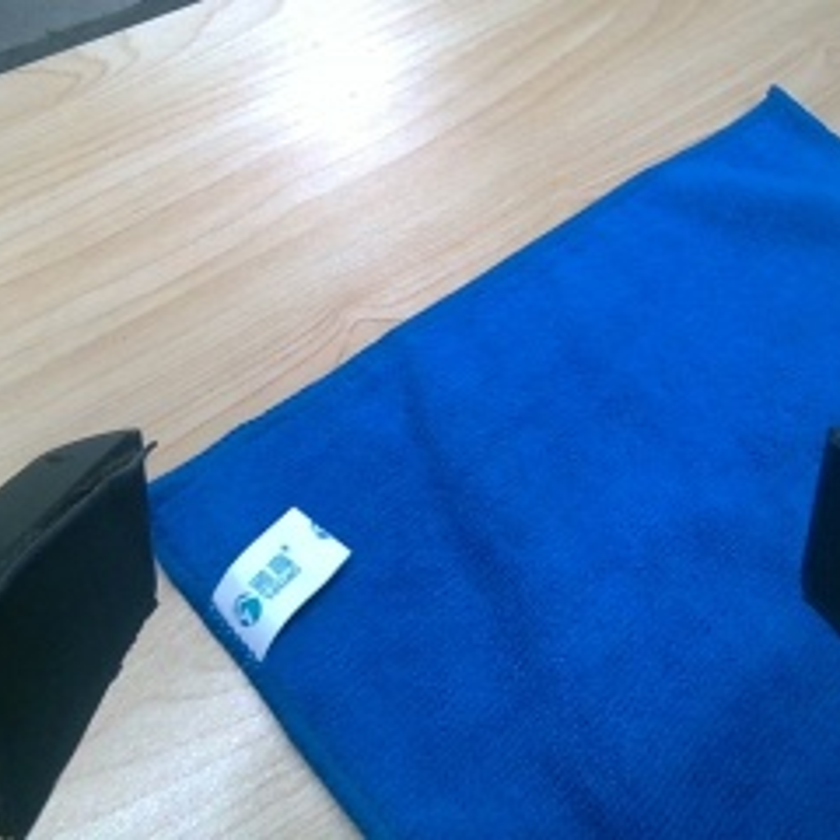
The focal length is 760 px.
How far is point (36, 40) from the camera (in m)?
1.204
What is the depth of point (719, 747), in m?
0.179
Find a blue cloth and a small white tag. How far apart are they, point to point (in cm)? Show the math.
Blue cloth: at (558, 673), depth ~ 18.5 cm
Small white tag: at (285, 568), depth ~ 18.9 cm
Gap across the image ~ 7.2 cm
Depth gap = 18.9 - 18.5 = 0.4 cm
Straight-line distance = sqrt(gap across the image**2 + depth gap**2) = sqrt(7.2**2 + 0.4**2) = 7.2 cm
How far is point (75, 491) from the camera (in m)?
0.078
